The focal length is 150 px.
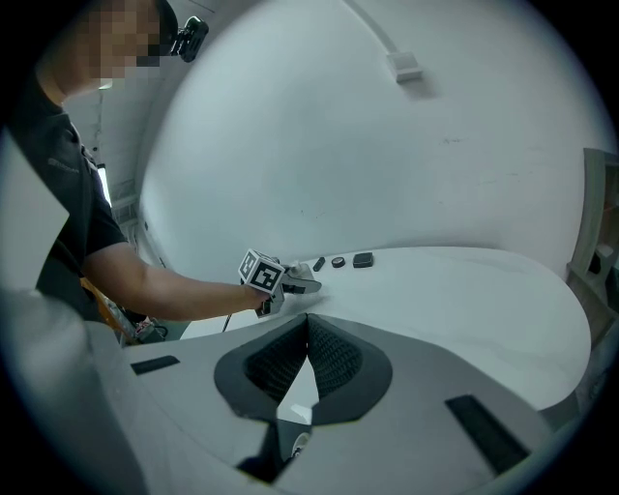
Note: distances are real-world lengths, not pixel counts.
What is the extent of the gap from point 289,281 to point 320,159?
42.1 centimetres

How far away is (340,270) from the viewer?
50.6 centimetres

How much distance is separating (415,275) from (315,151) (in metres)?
0.506

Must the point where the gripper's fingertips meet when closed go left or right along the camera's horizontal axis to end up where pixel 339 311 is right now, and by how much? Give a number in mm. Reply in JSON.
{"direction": "right", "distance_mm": 80}

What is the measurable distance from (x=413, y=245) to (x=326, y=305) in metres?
0.389

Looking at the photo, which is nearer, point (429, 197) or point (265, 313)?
point (265, 313)

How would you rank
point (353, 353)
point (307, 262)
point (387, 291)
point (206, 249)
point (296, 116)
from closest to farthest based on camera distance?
point (353, 353), point (387, 291), point (296, 116), point (307, 262), point (206, 249)

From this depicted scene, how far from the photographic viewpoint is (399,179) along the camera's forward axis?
402 millimetres

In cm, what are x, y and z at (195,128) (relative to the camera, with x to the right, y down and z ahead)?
(-67.4, -69.2, 58.8)

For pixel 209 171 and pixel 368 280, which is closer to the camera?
pixel 368 280

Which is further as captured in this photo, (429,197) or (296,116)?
(296,116)

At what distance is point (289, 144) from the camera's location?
48.3cm

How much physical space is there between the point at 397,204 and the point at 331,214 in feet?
0.782

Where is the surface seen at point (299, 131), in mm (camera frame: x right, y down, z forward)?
(-39, -408, 449)

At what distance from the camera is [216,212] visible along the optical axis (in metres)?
0.804

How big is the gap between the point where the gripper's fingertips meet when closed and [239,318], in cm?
44.0

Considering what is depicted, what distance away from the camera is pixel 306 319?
0.331 feet

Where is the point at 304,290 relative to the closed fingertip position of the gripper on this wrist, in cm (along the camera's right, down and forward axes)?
(-0.8, 6.4, 26.0)

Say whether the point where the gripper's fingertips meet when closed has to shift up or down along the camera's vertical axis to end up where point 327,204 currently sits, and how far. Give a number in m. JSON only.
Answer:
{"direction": "up", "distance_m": 0.206}

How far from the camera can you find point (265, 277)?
0.971 feet

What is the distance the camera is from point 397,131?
0.339 metres

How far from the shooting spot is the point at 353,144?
0.409 meters

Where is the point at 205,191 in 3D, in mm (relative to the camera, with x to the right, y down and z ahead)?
(-652, -332, 769)

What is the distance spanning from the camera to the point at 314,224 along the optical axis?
0.595 metres

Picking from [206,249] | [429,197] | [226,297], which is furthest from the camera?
[206,249]

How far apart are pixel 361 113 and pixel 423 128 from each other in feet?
0.645

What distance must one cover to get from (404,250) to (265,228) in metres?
0.614
